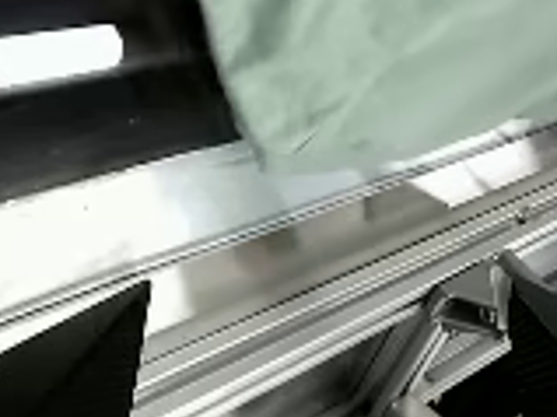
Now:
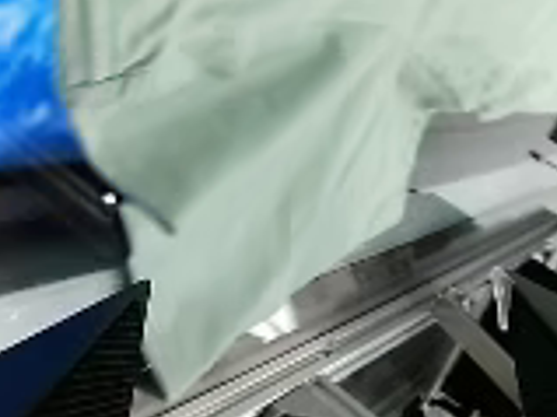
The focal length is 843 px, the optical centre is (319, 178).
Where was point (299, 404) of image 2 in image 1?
[473, 287]
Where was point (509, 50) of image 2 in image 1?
out of view
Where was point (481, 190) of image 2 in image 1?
out of view
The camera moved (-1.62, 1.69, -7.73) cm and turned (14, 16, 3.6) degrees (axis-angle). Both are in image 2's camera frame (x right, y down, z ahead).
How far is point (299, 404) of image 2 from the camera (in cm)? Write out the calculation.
Match in image 1: (473, 287)
Lens distortion: small
Without the rotation = (473, 287) rotated by (-14, -16, -3.6) degrees = (250, 503)
Disparity in y = 503 - 404 = 99 px
Pixels from centre = 503 - 178 = 325 px
Depth = (focal length * move down - pixels from centre * move ahead) / disparity = (843 * 1.69 - 325 * (-7.73)) / 99 = (1424.67 - (-2512.25)) / 99 = 3936.92 / 99 = 39.8 cm
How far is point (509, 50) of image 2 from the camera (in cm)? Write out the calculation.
Match in image 1: out of view, so can't triangulate
Estimated depth ~ 45.1 cm
